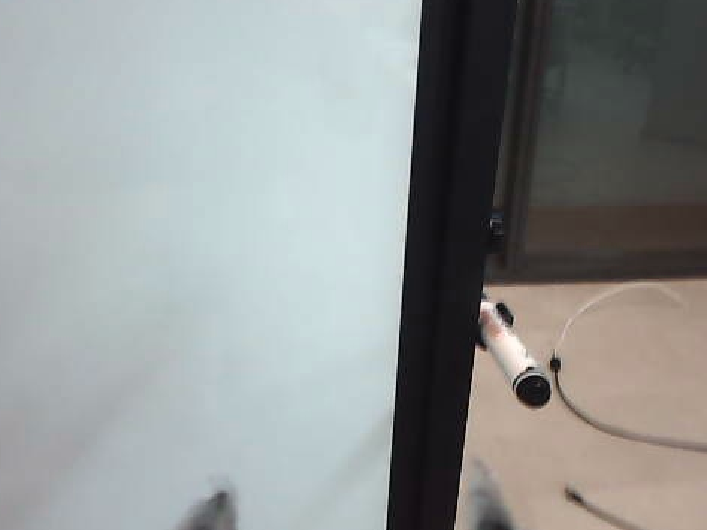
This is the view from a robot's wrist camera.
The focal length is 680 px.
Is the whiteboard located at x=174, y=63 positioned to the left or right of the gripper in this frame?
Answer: left
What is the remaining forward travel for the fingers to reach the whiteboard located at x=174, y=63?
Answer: about 20.0 cm
